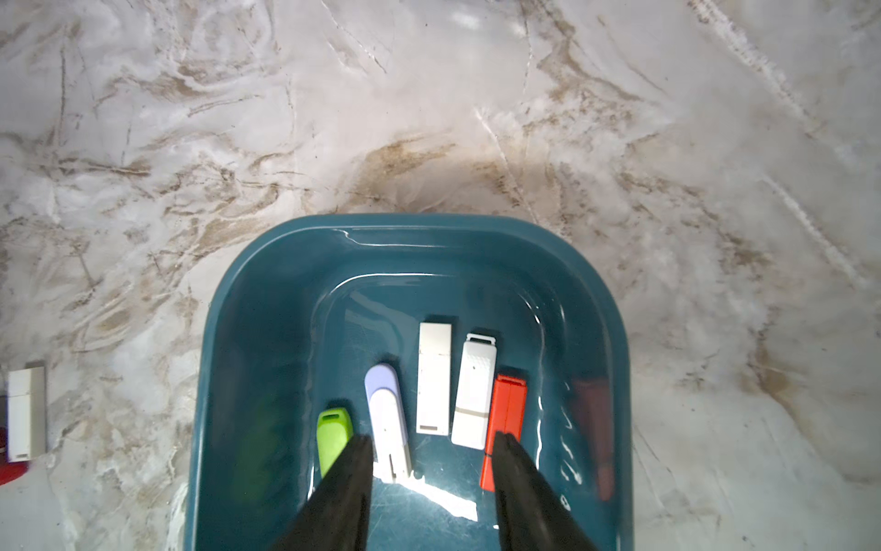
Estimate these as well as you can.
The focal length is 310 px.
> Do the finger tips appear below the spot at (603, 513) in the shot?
no
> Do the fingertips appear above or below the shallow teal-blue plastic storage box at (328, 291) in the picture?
below
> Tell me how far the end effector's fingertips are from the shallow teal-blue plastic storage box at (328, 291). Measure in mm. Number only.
117
